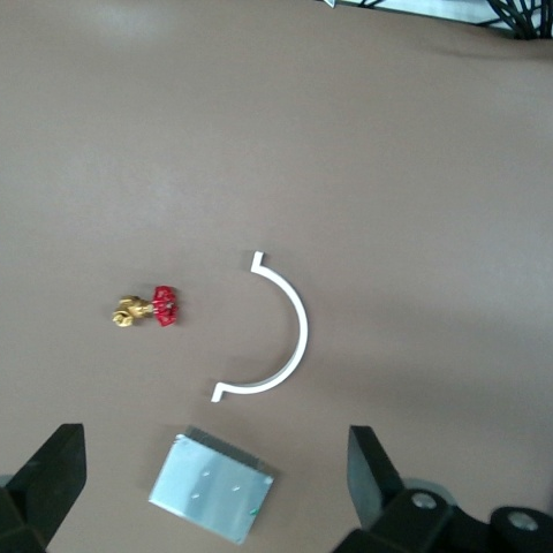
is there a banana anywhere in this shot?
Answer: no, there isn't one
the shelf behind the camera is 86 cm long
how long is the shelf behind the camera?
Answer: 86 cm
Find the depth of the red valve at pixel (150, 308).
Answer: 561 millimetres
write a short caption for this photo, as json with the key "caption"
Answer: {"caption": "a few hardware parts laid out on a plain surface below a gripper"}
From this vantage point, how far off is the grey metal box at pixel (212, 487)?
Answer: 557 millimetres
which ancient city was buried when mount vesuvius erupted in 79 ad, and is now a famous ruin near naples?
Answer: pompeii
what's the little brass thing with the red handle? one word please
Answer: valve
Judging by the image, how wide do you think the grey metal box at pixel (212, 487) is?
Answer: 132 millimetres
